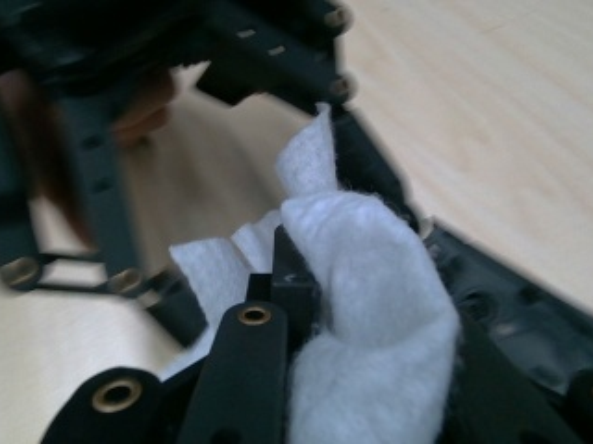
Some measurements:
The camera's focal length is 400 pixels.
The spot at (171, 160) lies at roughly 19 centimetres from the camera.
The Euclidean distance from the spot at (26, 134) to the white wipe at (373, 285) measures 10 centimetres.
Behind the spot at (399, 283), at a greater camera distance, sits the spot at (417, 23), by 18 centimetres.
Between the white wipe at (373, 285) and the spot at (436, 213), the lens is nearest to the white wipe at (373, 285).
